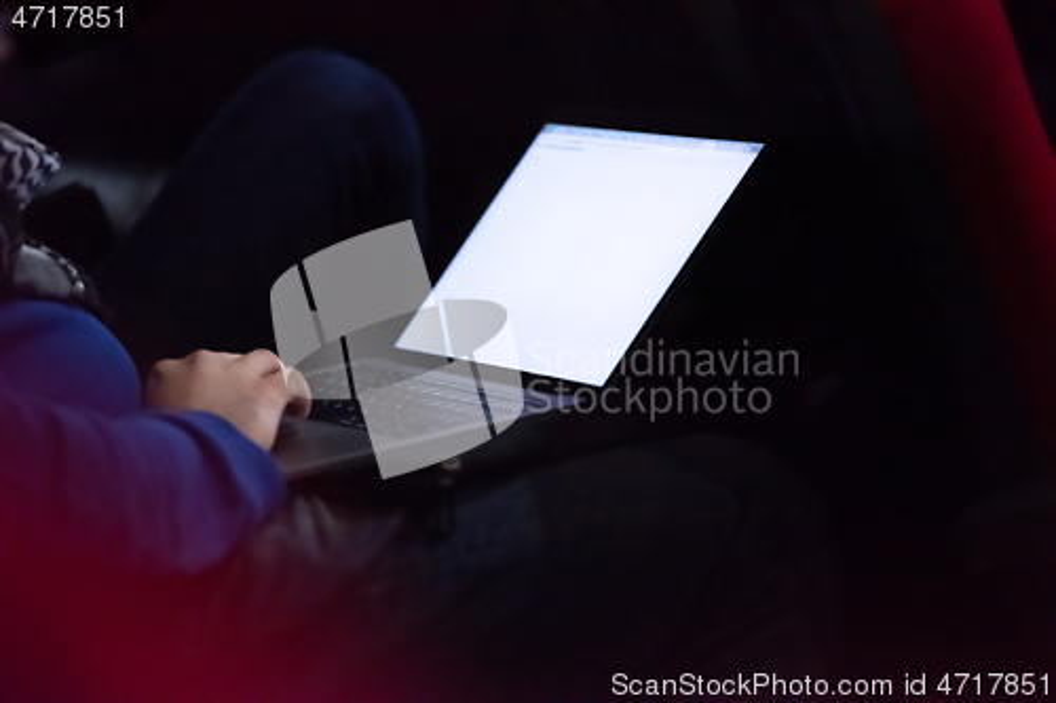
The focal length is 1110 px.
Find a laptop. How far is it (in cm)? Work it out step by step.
Pixel: (505, 298)
Edge pixels: (277, 454), (759, 142)
Size in pixels = √((759 − 277)² + (454 − 142)²) = 574 px
Actual size ≈ 41.1 cm
Depth = focal length × actual size / size in pixels = 1110 × 41.1 / 574 = 79.5 cm
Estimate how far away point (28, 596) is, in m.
0.563
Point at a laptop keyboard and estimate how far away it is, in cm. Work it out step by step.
Pixel: (402, 402)
Edge pixels: (313, 395), (537, 402)
Size in pixels = √((537 − 313)² + (402 − 395)²) = 224 px
Actual size ≈ 15.4 cm
Depth = focal length × actual size / size in pixels = 1110 × 15.4 / 224 = 76.3 cm
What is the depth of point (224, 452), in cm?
60.5
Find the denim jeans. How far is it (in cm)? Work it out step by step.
Pixel: (510, 539)
Edge pixels: (155, 210), (820, 672)
Size in pixels = √((820 − 155)² + (672 − 210)²) = 810 px
Actual size ≈ 52.2 cm
Depth = focal length × actual size / size in pixels = 1110 × 52.2 / 810 = 71.5 cm
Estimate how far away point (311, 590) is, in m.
0.658
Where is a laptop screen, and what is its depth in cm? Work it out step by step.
Pixel: (592, 243)
Edge pixels: (398, 345), (752, 142)
Size in pixels = √((752 − 398)² + (345 − 142)²) = 408 px
Actual size ≈ 29.4 cm
Depth = focal length × actual size / size in pixels = 1110 × 29.4 / 408 = 80.0 cm
